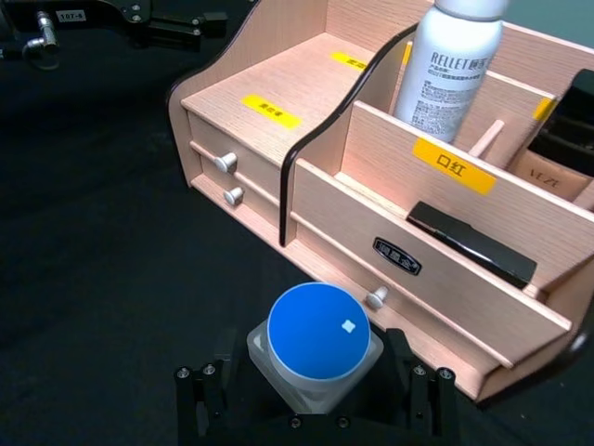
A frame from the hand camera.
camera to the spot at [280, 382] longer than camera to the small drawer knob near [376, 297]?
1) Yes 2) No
2)
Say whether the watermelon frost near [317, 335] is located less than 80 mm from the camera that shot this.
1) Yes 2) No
2)
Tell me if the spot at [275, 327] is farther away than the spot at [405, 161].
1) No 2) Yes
1)
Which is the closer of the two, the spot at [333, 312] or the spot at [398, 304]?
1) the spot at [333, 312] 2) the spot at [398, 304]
1)
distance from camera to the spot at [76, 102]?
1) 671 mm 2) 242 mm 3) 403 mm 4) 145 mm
3)
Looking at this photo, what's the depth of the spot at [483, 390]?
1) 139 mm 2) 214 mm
2)
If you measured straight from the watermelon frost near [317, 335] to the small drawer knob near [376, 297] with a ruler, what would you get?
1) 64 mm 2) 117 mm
1)
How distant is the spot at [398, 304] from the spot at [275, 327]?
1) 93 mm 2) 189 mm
1)
